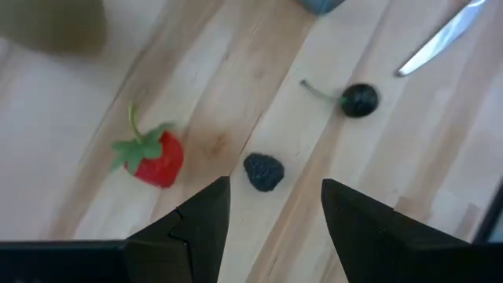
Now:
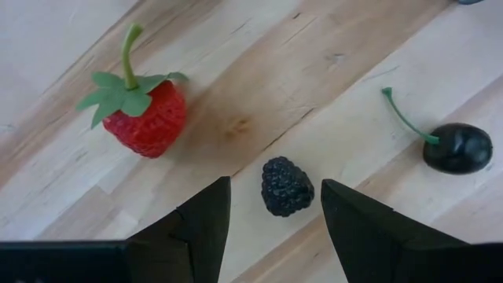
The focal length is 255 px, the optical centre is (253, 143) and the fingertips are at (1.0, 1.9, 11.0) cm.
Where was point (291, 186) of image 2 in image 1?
[266, 168]
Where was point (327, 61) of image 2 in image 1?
[257, 78]
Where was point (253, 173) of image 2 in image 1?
[241, 170]
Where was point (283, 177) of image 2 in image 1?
[258, 164]
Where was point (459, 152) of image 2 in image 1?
[359, 102]
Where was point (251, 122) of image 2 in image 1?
[225, 136]
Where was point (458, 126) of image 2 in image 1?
[355, 86]
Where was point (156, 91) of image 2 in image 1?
[162, 138]
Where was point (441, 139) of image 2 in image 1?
[348, 98]
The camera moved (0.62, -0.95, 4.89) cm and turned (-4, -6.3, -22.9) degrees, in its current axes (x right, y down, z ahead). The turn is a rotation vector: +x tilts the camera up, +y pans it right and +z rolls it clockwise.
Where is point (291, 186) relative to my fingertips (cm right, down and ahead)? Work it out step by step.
In image 1: (266, 168)
Lens distortion: small
With the camera's turn undone = (266, 168) rotated by (4, 6.3, 22.9) degrees = (286, 159)
Disparity in y = 159 - 186 = -27 px
Pixels from centre = 159 - 143 = 16 px
Depth = (focal length × move down - pixels from centre × move ahead) / disparity = (255 × (-0.95) - 16 × 4.89) / (-27) = (-242.25 - 78.24) / (-27) = -320.49 / (-27) = 11.9 cm
Right of the camera = (x - centre x) × depth / focal length = (291 - 253) × 11.9 / 255 = 1.8 cm
Down from the camera = (y - centre y) × depth / focal length = (186 - 143) × 11.9 / 255 = 2.0 cm
From the fingertips = (right, down, depth) - fingertips = (1.8, 2.0, 11.9) - (1.0, 1.9, 11.0) = (0.8, 0.1, 0.9) cm
Between the fingers? maybe
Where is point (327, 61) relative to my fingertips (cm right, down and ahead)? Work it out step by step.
In image 1: (257, 78)
Lens distortion: small
With the camera's turn undone = (257, 78) rotated by (4, 6.3, 22.9) degrees = (314, 71)
Disparity in x = 314 - 327 = -13 px
Pixels from centre = 314 - 253 = 61 px
Depth = (focal length × move right - pixels from centre × move ahead) / disparity = (255 × 0.62 - 61 × 4.89) / (-13) = (158.1 - 298.29) / (-13) = -140.19 / (-13) = 10.8 cm
Right of the camera = (x - centre x) × depth / focal length = (327 - 253) × 10.8 / 255 = 3.1 cm
Down from the camera = (y - centre y) × depth / focal length = (61 - 143) × 10.8 / 255 = -3.5 cm
From the fingertips = (right, down, depth) - fingertips = (3.1, -3.5, 10.8) - (1.0, 1.9, 11.0) = (2.1, -5.4, -0.2) cm
Between the fingers? no
